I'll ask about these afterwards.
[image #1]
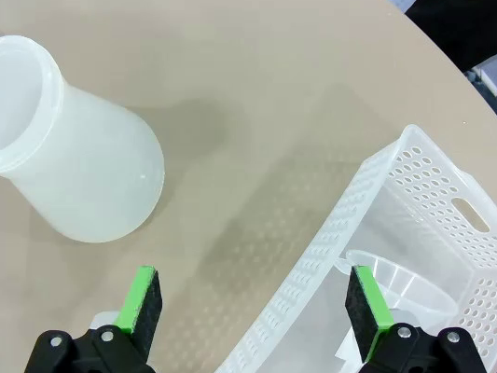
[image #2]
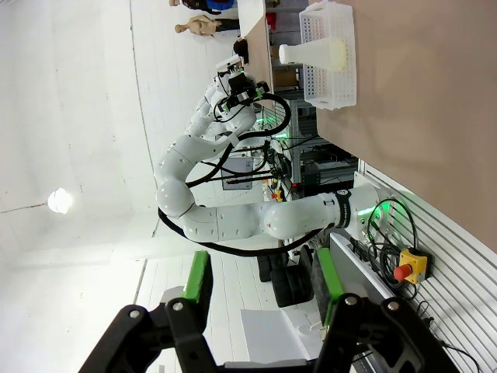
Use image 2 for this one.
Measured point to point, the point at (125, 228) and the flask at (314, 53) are 394.4 cm apart.
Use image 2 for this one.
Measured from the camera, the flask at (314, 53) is 64.1 cm away.
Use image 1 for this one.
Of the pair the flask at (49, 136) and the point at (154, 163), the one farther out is the point at (154, 163).
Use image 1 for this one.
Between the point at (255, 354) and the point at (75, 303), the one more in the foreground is the point at (255, 354).
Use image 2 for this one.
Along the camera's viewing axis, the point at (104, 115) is 360.6 cm out.
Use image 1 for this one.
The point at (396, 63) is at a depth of 31.1 cm.
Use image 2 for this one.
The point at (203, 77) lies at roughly 370.2 cm from the camera.
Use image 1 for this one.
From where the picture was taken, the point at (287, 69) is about 28.6 cm away.
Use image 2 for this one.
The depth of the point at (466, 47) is 29.2 cm.
